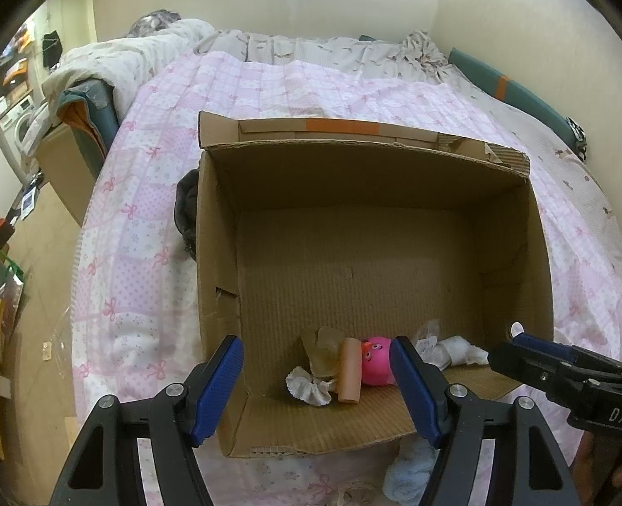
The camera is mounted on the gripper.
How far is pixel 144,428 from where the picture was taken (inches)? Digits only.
2.2
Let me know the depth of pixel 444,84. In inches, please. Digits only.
29.4
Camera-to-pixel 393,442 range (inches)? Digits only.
6.6
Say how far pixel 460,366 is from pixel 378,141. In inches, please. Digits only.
11.4
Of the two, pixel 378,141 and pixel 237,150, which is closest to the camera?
pixel 237,150
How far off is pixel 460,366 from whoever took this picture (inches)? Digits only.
8.1
